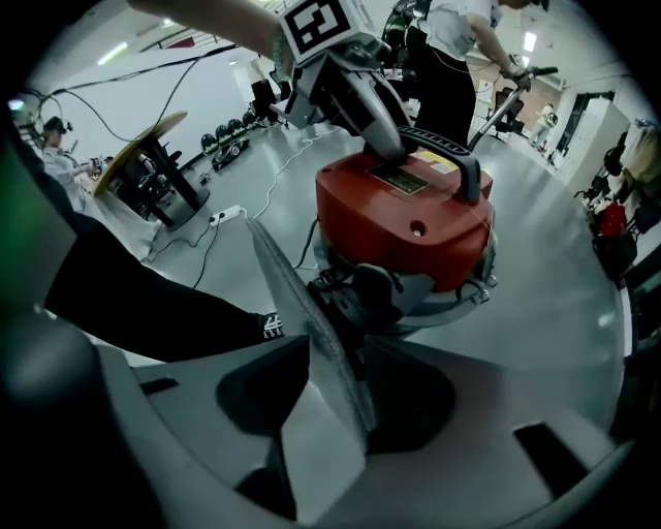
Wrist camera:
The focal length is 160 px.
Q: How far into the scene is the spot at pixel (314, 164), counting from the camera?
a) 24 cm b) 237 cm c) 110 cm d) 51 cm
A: c
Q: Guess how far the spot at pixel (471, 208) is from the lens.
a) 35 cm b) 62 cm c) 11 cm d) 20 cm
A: c
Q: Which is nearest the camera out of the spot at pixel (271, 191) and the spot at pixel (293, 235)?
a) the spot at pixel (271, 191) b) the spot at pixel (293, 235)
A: b
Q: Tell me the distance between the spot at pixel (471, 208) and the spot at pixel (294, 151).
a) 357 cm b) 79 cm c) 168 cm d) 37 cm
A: c
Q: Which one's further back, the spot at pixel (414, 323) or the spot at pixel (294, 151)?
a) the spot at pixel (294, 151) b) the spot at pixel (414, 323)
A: a
